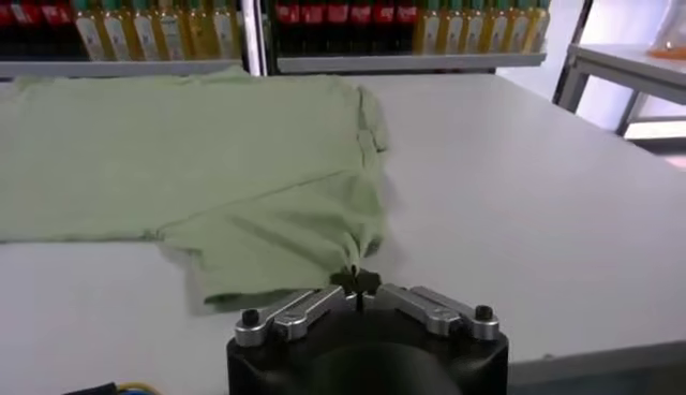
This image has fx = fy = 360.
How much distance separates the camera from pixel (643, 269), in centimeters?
25.9 cm

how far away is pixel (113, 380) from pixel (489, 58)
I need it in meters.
1.246 m

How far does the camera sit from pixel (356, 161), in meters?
0.383 m

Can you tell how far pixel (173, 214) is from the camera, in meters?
0.301 m

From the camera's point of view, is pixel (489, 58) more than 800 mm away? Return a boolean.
True

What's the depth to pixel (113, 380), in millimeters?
181 mm

